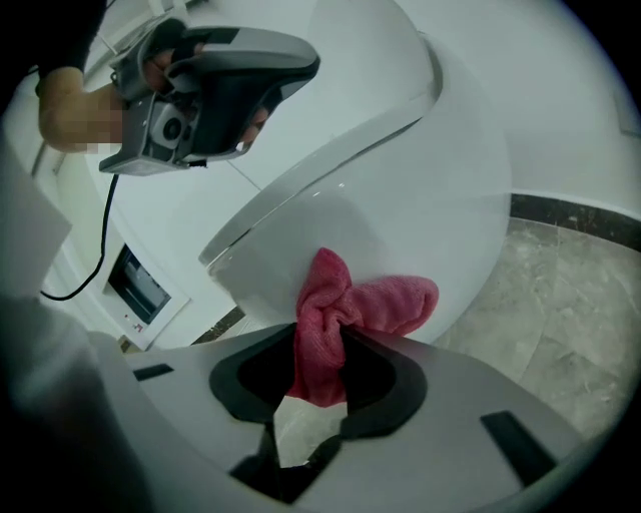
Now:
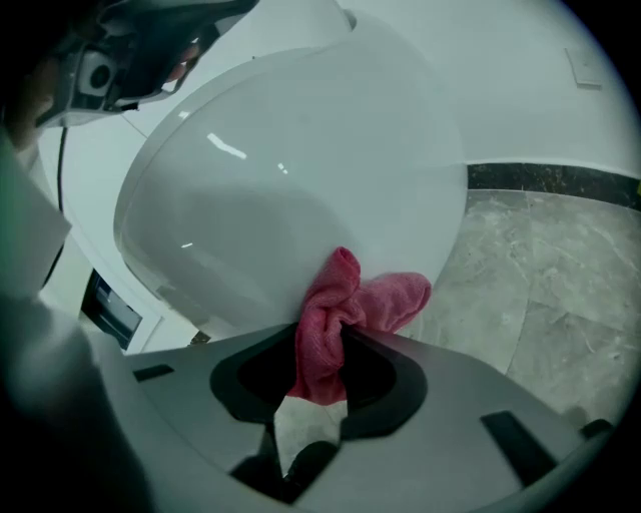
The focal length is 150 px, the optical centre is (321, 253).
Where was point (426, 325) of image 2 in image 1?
[451, 343]
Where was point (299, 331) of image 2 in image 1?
on the gripper
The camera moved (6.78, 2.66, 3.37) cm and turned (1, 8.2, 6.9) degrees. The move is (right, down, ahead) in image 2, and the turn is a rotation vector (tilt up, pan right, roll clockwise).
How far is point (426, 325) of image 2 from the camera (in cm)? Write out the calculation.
Same point in image 1: (451, 343)
Lens distortion: too large to triangulate
Estimated depth ≈ 25.4 cm
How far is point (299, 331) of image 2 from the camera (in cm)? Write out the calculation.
Same point in image 1: it moves with the camera, so can't triangulate
Estimated depth ≈ 8.5 cm
